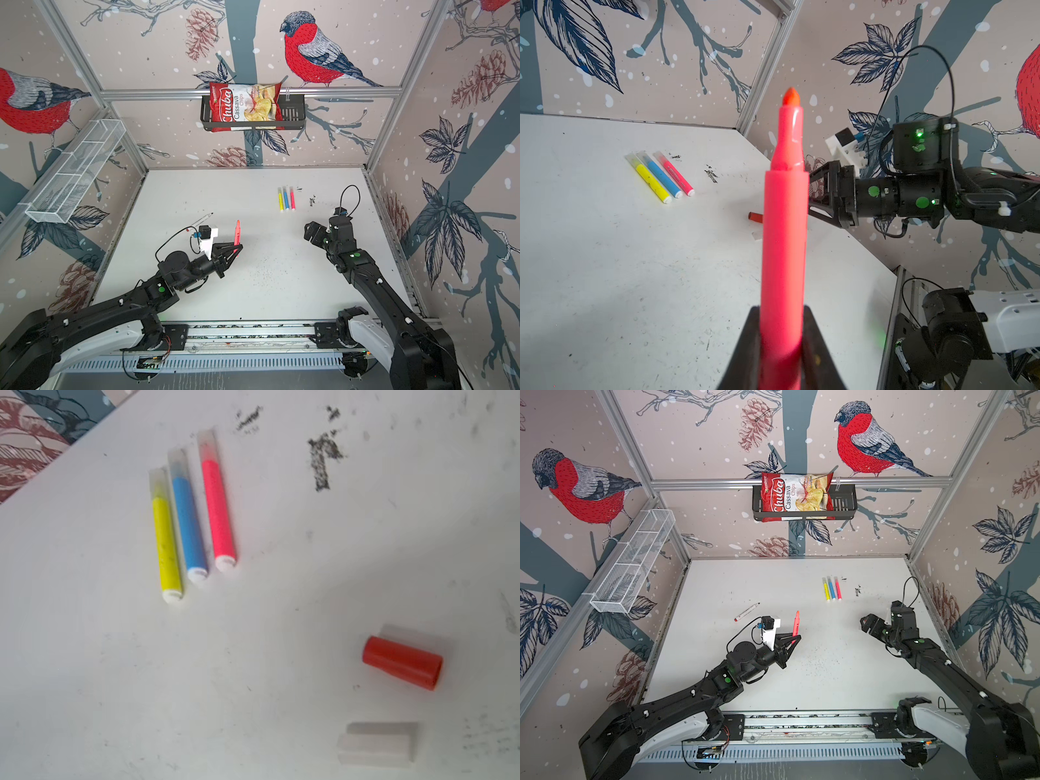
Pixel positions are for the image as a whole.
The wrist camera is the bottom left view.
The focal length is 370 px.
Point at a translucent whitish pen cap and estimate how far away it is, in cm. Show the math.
Pixel: (379, 744)
Edge pixels: (337, 744), (417, 744)
Size in pixels = 417 - 337 = 80 px
Real size ≈ 4.1 cm
Depth = focal length * real size / size in pixels = 370 * 4.1 / 80 = 19.0 cm
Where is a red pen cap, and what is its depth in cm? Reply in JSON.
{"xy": [402, 663], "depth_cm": 19.2}
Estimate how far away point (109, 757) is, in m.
0.29
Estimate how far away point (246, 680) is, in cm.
25.1
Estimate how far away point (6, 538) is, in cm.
48.6
